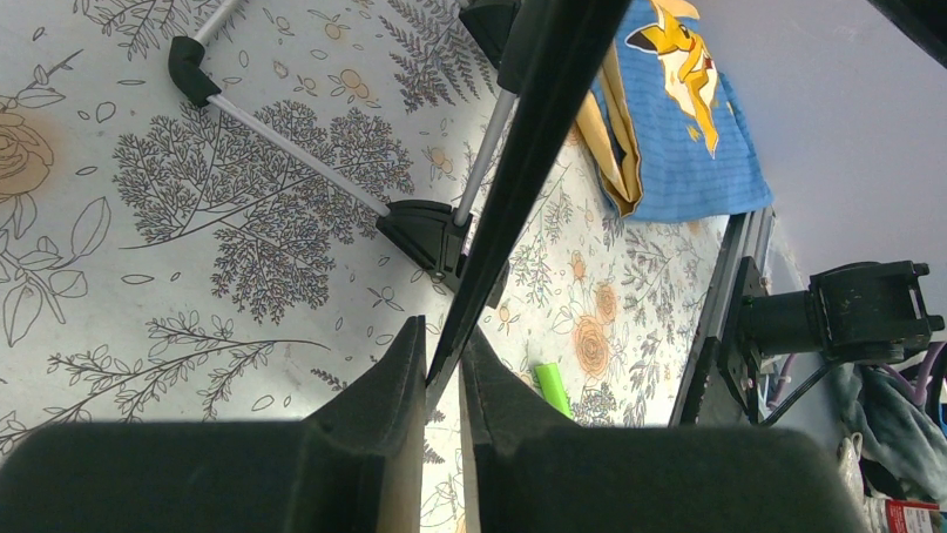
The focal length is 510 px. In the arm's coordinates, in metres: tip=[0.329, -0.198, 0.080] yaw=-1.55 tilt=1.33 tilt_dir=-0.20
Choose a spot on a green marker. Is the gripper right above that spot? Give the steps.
Green marker: pixel (547, 373)
Going straight down, the gripper lands at: (321, 361)
Gap right in the picture ≈ 0.139 m
Gap up in the picture ≈ 0.010 m (measured in the arm's xy plane; from this camera angle, the point appears below the landing spot)
Picture right, in the arm's axes = (cos(yaw), sin(yaw)) = (cos(-1.55), sin(-1.55)) = (0.021, -1.000)
Picture up, in the arm's axes = (-sin(yaw), cos(yaw)) = (1.000, 0.021)
Move = gap right · picture right + gap up · picture up = 0.139 · (0.021, -1.000) + 0.010 · (1.000, 0.021) = (0.013, -0.139) m
Goal = tip + move = (0.329, -0.198) + (0.013, -0.139) = (0.342, -0.337) m
Length of the move = √(0.013² + (-0.139)²) = 0.140 m
Lined up (within 0.02 m)? 0.140 ≥ 0.02, so no
